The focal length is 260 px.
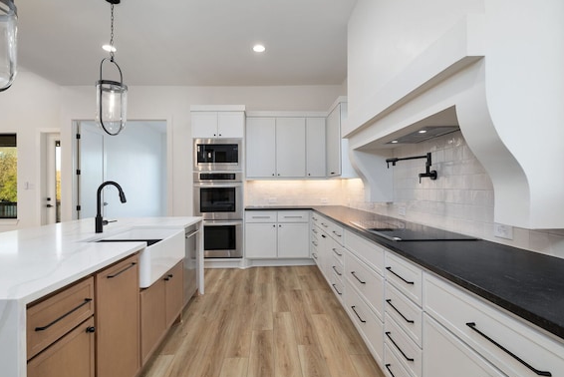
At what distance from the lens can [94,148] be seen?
4656mm

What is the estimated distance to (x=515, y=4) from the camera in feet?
3.43

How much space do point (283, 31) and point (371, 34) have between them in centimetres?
117

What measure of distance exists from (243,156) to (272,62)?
4.55ft

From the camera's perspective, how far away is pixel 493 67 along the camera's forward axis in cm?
102

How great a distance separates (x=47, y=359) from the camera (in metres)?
0.91

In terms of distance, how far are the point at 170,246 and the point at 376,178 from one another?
204 cm

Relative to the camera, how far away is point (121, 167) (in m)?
5.49

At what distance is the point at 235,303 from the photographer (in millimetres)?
2786

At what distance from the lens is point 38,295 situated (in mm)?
827

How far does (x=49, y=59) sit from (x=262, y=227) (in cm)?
372

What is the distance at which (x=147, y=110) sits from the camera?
4.44 meters

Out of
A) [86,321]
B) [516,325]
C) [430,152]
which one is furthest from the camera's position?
[430,152]

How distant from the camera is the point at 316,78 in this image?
13.8 ft

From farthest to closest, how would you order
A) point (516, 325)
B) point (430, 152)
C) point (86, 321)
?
point (430, 152) → point (86, 321) → point (516, 325)

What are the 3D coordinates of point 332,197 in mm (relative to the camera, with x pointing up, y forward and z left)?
(-166, 4565, -868)

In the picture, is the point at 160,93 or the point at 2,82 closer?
the point at 2,82

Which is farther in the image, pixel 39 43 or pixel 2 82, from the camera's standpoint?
pixel 39 43

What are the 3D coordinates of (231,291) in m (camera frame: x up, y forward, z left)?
(-1.23, 3.11, 0.60)

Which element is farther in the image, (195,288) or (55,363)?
(195,288)

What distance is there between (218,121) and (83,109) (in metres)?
2.46

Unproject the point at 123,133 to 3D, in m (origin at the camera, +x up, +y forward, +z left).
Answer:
(1.18, 5.54, 3.39)

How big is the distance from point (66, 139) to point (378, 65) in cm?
496
